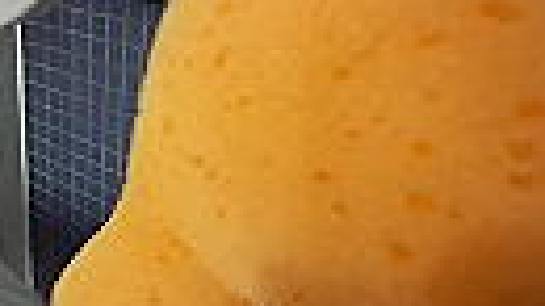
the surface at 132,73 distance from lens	75.0 cm
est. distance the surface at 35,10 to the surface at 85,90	51.9 cm
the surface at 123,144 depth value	81.3 cm
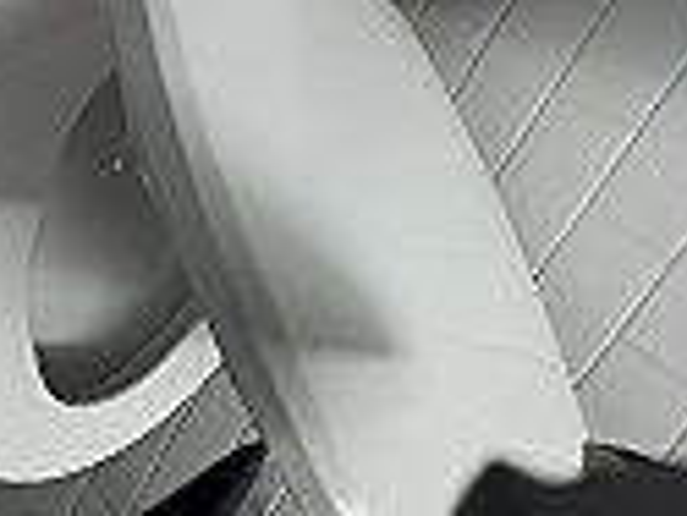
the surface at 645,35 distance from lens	43.9 cm
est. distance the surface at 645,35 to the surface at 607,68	3.8 cm
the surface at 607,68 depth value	44.8 cm
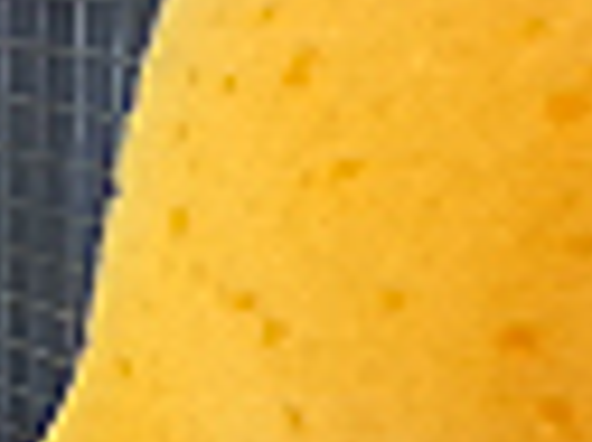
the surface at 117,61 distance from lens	73.8 cm
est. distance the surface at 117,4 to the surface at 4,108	17.5 cm
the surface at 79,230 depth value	79.1 cm
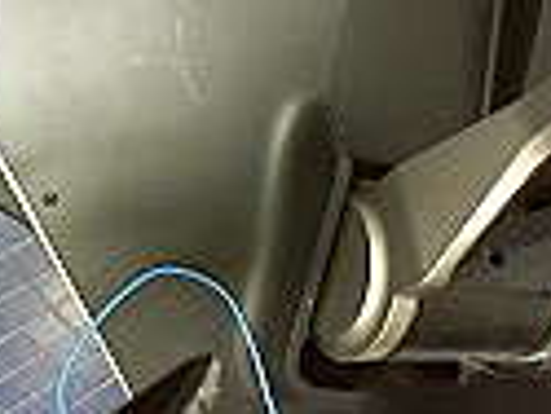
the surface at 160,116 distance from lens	26.2 cm
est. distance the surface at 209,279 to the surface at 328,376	13.2 cm
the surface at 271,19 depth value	27.9 cm
